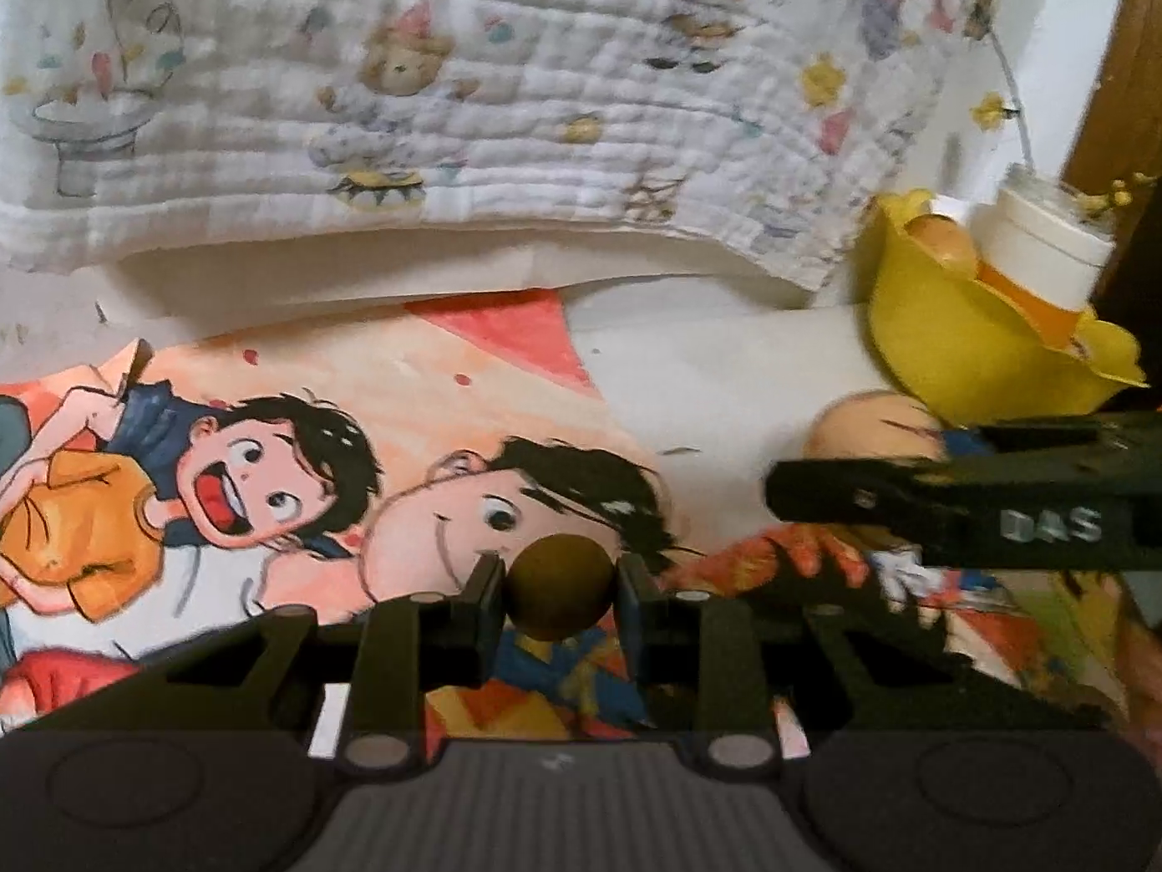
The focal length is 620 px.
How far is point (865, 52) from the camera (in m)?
0.24
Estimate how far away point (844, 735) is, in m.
0.06
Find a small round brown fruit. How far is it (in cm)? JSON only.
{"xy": [560, 582], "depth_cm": 14.2}
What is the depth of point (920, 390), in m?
0.33
